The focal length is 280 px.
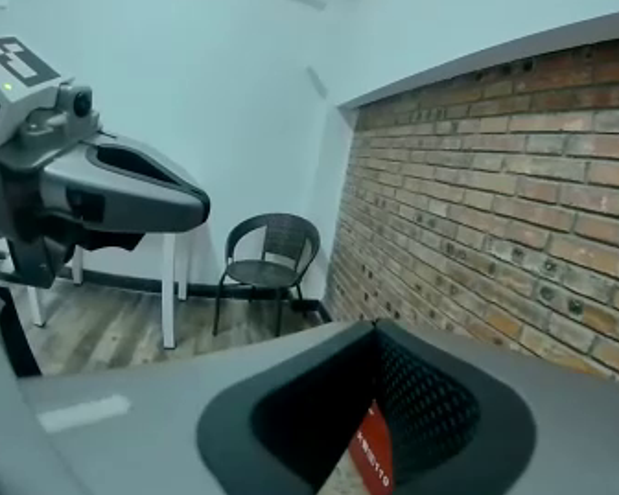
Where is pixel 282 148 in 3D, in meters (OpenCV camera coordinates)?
(-0.186, -0.624, 1.716)

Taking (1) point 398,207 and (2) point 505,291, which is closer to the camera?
(2) point 505,291

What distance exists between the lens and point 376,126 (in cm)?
136.6

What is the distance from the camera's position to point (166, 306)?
4.520 ft

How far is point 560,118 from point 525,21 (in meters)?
0.25

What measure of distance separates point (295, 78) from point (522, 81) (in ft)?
4.67

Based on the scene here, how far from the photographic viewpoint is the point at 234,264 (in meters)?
1.68

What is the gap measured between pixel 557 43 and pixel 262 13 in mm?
1742

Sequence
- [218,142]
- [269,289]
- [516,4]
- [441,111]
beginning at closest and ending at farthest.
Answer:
[516,4]
[441,111]
[218,142]
[269,289]

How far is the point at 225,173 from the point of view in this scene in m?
1.72

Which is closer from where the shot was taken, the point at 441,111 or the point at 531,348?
the point at 531,348

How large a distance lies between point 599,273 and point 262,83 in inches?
72.89

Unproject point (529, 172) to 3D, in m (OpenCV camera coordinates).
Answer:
(0.545, -0.171, 0.533)

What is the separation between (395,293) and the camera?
1134mm

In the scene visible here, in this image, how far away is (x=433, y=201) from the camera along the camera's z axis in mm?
908

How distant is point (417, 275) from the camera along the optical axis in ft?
3.26

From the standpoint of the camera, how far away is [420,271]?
0.97 meters

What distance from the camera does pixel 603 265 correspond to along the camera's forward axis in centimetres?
36.9

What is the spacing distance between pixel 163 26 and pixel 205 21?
27.2cm

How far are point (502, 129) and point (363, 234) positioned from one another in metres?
0.91

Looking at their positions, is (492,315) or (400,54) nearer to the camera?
(492,315)

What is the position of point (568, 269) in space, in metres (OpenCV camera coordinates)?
(0.548, 0.078, 0.447)

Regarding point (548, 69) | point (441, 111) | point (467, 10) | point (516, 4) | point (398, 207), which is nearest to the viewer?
point (516, 4)
